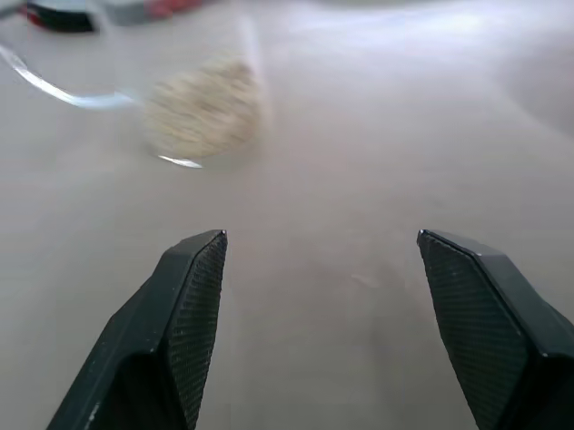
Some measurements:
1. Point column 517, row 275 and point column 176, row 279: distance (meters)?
0.065
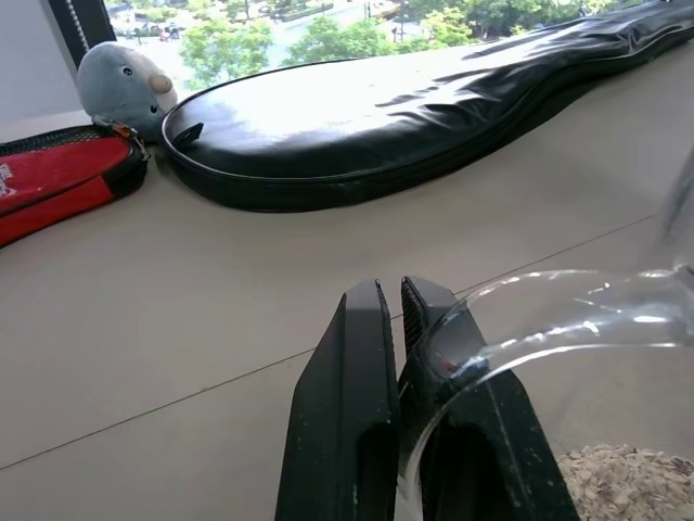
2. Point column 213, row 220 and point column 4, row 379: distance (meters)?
0.123
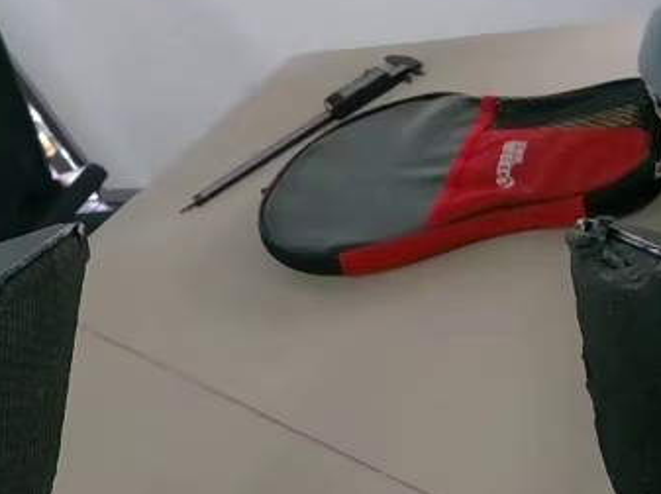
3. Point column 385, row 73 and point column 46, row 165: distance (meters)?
0.546
